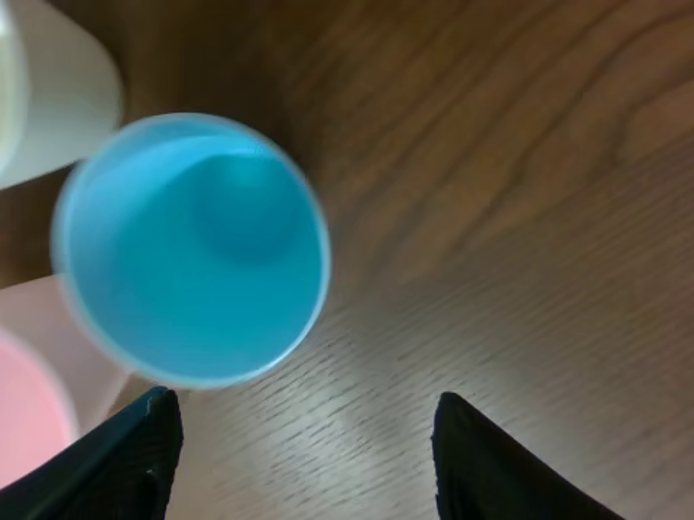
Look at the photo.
- Which has the larger depth value, the point at (541, 351) or the point at (581, 59)?
[a] the point at (581, 59)
[b] the point at (541, 351)
- b
- the depth at the point at (2, 256)?
[a] 44.7 cm
[b] 20.7 cm
[c] 96.5 cm
[d] 9.6 cm
- b
- i need the depth for the point at (515, 58)
[a] 12.7 cm
[b] 18.8 cm
- b
- what is distance of the point at (444, 58) to the camera
[a] 18.8 cm
[b] 4.6 cm
[c] 2.3 cm
[d] 9.3 cm
- a
- Which is farther from the spot the photo was taken from, the point at (104, 389) or the point at (346, 240)?
[a] the point at (346, 240)
[b] the point at (104, 389)
- a
- Estimate, in the real 3D scene, the distance from the point at (346, 240) to the point at (104, 389).
[a] 23.4 cm
[b] 11.3 cm
- b
